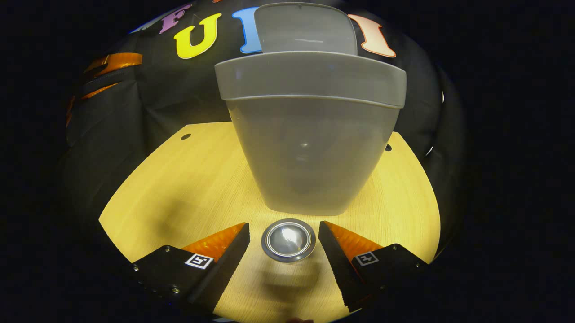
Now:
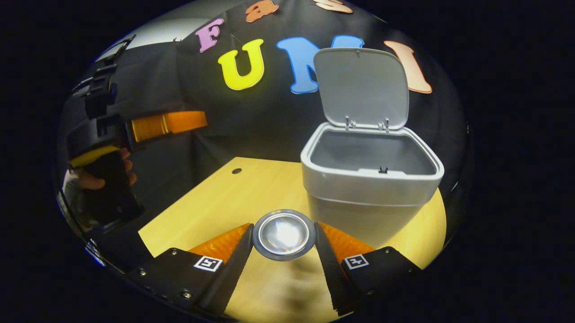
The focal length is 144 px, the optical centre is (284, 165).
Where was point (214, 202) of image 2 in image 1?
[164, 171]
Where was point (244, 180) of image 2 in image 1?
[193, 143]
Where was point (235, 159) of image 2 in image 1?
[184, 127]
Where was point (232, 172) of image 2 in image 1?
[181, 138]
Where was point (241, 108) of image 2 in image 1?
[191, 75]
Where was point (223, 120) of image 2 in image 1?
[174, 89]
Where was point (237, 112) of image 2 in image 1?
[187, 79]
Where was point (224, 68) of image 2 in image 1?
[178, 42]
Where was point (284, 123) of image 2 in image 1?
hidden
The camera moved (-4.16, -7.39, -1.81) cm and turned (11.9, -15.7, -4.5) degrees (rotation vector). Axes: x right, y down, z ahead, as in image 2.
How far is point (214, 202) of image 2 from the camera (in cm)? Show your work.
Same point in image 1: (164, 171)
Lens distortion: too large to triangulate
Estimated depth ≈ 45.5 cm
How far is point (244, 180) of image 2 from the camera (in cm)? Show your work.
Same point in image 1: (193, 143)
Lens distortion: too large to triangulate
Estimated depth ≈ 56.4 cm
